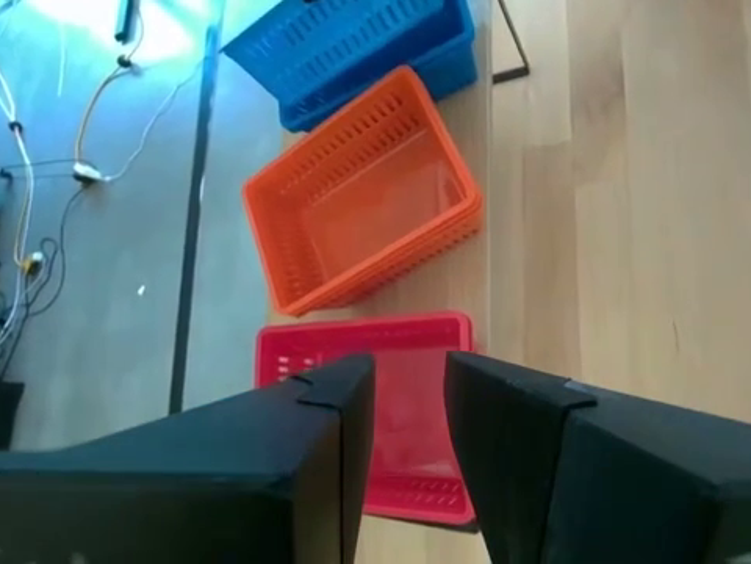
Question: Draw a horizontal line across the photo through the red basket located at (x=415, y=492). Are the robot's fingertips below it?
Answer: nope

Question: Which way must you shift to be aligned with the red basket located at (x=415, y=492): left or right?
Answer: right

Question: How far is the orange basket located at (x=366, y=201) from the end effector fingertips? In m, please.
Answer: 0.29 meters

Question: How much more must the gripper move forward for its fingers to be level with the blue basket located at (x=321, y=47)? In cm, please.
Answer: 30 centimeters

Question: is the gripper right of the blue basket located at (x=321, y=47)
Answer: yep

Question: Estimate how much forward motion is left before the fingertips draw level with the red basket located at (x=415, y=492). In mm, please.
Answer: 146 millimeters

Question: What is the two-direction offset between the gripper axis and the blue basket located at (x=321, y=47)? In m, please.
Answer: left: 0.04 meters, then up: 0.09 meters

